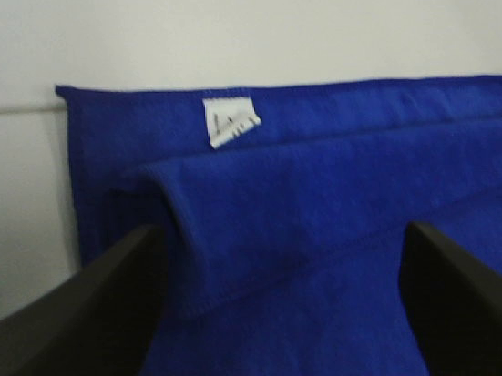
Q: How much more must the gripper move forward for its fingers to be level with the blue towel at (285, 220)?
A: 74 millimetres
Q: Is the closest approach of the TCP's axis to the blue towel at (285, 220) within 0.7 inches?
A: Nope
